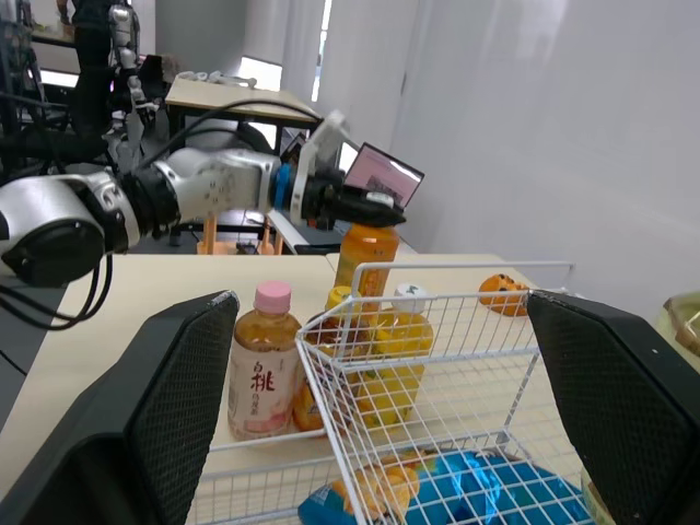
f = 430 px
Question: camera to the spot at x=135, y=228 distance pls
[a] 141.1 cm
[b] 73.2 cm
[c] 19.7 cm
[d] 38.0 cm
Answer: d

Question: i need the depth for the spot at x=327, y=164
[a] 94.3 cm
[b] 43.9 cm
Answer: b

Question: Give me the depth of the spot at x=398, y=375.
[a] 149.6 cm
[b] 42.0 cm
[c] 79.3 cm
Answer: b

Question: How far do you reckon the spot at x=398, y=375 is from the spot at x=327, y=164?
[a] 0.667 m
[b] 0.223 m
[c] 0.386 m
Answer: b

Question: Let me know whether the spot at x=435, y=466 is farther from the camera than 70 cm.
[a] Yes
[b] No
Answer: b

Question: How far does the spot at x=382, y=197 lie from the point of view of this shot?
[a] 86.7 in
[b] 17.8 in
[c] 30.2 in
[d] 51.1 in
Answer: b

